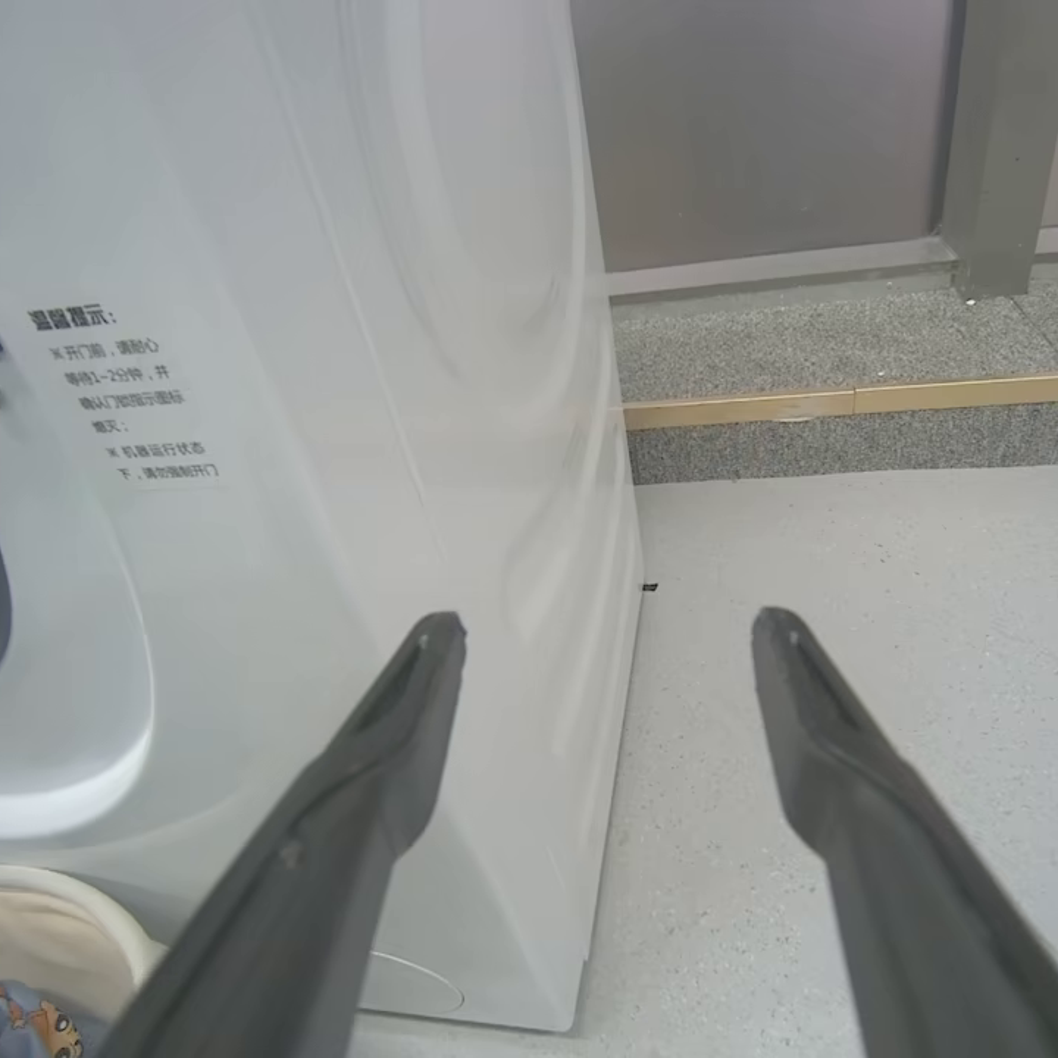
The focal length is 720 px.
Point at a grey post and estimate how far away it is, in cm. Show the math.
Position in the image: (982, 178)
Endpoints: (951, 142), (1054, 151)
Size in the image = √((1054 − 951)² + (151 − 142)²) = 103 px
Physical size ≈ 12.5 cm
Distance = focal length × physical size / size in the image = 720 × 12.5 / 103 = 87.4 cm
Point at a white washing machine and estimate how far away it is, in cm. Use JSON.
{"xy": [146, 387], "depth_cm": 17.7}
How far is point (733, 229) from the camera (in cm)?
106.5
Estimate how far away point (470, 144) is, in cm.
30.1
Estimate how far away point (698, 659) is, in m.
0.699
